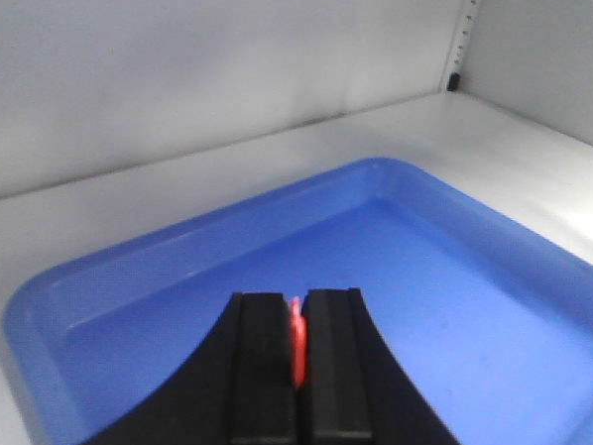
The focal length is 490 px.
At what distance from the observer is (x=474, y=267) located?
0.368 metres

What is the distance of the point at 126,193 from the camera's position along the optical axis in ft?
1.351

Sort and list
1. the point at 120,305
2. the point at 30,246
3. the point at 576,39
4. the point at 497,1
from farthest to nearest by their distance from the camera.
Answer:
the point at 497,1, the point at 576,39, the point at 30,246, the point at 120,305

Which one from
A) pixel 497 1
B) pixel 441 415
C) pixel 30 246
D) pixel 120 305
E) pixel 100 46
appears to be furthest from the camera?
pixel 497 1

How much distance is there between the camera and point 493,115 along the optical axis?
0.629 meters

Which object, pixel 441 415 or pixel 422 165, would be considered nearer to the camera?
pixel 441 415

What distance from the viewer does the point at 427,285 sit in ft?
1.135

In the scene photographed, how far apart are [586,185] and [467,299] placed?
25.3 cm

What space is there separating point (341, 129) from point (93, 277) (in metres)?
0.344

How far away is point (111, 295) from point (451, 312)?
0.217 m

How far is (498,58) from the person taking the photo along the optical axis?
63.9 centimetres

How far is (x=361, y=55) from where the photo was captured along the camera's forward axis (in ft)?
1.852

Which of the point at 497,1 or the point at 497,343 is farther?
the point at 497,1

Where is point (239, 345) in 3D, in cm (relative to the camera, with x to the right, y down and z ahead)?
(-1.1, 2.3, 9.4)

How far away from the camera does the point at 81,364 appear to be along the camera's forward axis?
0.267 m

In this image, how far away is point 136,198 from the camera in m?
0.408

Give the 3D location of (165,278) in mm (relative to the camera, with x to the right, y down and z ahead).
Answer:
(-86, 36, 322)

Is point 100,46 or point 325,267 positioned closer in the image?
point 325,267

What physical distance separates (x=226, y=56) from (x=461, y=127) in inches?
11.81

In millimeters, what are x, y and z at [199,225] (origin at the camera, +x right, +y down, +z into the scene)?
(-66, 2, 336)

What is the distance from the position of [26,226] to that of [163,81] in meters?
0.165

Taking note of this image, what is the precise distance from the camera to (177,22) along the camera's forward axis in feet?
1.342

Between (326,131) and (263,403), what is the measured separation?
0.489 meters
